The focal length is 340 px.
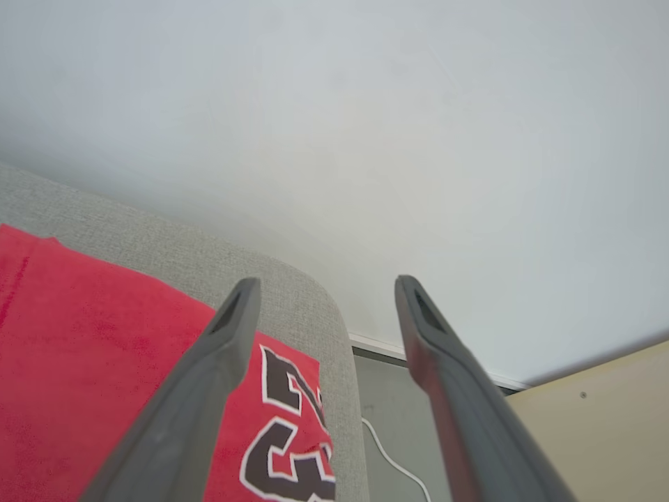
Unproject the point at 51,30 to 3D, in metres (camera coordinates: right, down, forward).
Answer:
(-0.215, -0.167, 0.261)

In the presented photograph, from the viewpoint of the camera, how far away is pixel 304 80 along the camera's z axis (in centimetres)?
29.6

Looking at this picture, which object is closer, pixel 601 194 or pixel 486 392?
pixel 486 392

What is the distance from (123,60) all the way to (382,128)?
8.85 inches

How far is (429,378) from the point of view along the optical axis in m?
0.078

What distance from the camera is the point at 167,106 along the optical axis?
305mm

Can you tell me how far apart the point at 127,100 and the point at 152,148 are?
1.72 inches

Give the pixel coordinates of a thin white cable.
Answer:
(384, 454)

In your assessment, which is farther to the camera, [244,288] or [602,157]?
[602,157]

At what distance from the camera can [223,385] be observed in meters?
0.077

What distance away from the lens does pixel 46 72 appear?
28.1cm

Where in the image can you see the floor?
(387, 398)

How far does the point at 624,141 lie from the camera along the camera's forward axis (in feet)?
1.200

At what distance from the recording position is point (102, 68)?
282 mm

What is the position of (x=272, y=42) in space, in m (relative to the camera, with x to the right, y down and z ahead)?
(-0.048, -0.162, 0.276)

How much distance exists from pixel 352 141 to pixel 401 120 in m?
0.052

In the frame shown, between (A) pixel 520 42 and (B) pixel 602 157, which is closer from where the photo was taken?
(A) pixel 520 42

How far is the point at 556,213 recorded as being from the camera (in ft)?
1.418

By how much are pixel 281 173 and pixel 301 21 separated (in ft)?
0.427
